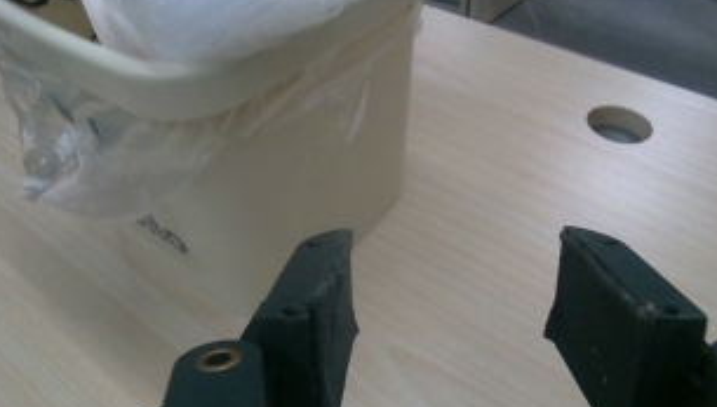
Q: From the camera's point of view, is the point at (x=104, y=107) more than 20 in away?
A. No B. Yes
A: A.
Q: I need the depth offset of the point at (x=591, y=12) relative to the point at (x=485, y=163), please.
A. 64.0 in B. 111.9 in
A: A.
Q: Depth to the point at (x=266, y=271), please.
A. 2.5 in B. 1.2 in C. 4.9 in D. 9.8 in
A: D.
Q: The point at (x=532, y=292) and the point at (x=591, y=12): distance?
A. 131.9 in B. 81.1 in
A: B.
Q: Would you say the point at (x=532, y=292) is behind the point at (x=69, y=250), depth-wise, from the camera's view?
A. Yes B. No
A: B.
